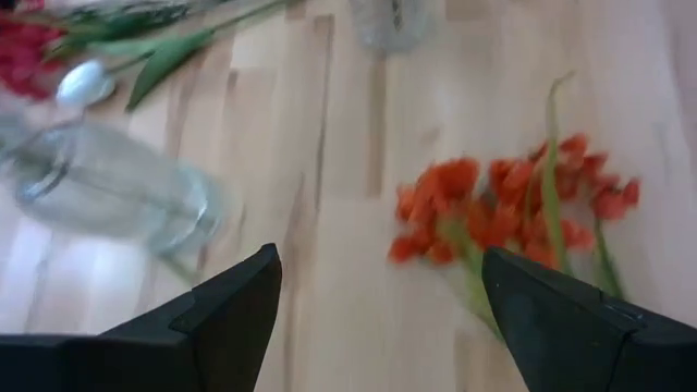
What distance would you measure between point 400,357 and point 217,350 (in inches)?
6.55

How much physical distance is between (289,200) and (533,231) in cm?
15.5

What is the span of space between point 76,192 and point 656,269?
310 millimetres

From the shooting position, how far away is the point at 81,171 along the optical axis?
17.1cm

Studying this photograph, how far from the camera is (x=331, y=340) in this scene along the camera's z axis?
22.0 cm

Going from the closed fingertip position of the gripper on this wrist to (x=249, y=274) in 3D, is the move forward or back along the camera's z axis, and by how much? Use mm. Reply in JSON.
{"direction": "back", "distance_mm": 26}

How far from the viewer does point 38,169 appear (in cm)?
16.4

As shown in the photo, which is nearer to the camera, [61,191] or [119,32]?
[61,191]

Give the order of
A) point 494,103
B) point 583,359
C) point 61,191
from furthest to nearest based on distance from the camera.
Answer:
point 494,103
point 61,191
point 583,359

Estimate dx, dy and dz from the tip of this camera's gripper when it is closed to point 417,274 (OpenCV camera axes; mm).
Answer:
(31, 28, 109)

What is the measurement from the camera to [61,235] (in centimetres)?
28.4

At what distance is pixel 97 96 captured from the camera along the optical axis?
1.003 feet

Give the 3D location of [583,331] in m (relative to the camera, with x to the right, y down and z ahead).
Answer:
(0.044, 0.025, 0.066)

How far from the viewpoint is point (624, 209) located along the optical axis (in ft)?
0.666

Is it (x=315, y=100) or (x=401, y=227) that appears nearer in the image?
(x=401, y=227)

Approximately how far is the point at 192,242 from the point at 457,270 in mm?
181

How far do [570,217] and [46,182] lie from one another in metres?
0.274

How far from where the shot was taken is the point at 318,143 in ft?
0.845

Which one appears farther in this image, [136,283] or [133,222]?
[136,283]

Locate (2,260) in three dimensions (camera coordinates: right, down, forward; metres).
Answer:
(-0.290, 0.051, 0.290)

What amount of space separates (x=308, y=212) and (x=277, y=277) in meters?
0.145

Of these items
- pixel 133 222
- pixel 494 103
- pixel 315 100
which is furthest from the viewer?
pixel 315 100

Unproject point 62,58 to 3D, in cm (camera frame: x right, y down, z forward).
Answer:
(-26.9, -13.1, 32.4)

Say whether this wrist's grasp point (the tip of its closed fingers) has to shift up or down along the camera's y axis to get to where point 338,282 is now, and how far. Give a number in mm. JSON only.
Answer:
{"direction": "down", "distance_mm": 35}

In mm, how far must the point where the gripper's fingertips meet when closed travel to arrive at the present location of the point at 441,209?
88

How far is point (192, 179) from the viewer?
237 millimetres

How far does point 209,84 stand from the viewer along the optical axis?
0.963 feet
